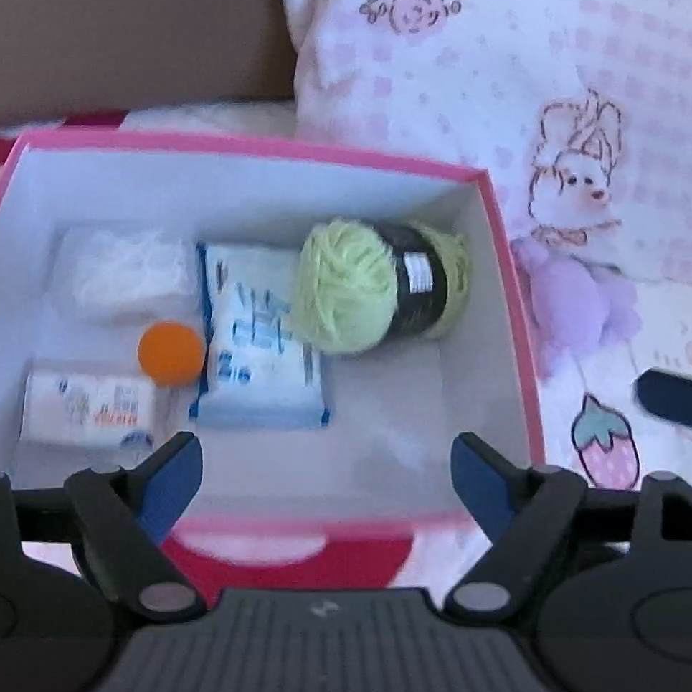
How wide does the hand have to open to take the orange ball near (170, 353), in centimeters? Close to 4.0 centimeters.
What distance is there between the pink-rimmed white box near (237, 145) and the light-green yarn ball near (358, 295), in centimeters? Estimated: 10.8 centimeters.
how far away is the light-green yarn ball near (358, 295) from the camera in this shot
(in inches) It's roughly 11.4 inches from the lens.
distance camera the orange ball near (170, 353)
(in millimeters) The camera is 304 millimeters from the orange ball near (170, 353).
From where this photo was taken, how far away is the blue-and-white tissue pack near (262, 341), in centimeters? I'd say 32.9 centimeters.
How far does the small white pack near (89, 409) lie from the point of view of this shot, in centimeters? Looks like 28.8 centimeters.
